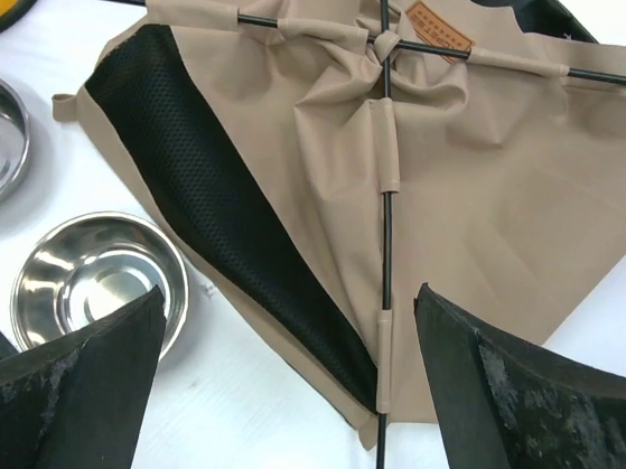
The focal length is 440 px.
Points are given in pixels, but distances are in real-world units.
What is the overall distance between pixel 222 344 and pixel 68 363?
297mm

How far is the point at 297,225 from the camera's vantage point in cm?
37.5

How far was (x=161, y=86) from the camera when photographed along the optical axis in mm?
340

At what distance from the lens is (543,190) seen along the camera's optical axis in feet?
1.244

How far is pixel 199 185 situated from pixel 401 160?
0.165 meters

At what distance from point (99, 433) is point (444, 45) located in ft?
1.267

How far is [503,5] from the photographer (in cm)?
39.3

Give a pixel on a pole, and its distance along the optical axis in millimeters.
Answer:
[385, 254], 332 millimeters

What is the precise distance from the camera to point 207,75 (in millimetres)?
362

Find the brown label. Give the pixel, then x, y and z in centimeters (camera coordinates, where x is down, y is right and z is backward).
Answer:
(439, 27), at (-18.2, 11.1, -38.9)

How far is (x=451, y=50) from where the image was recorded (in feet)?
1.101

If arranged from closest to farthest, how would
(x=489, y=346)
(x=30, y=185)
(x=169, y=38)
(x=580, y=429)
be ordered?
1. (x=580, y=429)
2. (x=489, y=346)
3. (x=169, y=38)
4. (x=30, y=185)

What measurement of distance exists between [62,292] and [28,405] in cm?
34.2

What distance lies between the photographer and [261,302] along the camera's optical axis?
1.089ft

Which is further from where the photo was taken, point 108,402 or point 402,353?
point 402,353

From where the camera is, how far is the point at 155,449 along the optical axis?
0.355 metres

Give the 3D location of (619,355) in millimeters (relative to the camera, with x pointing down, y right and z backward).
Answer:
(110, 280, -397)

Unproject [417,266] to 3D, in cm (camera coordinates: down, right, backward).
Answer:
(2.8, 9.0, -38.3)

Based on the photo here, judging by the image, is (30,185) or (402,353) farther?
(30,185)
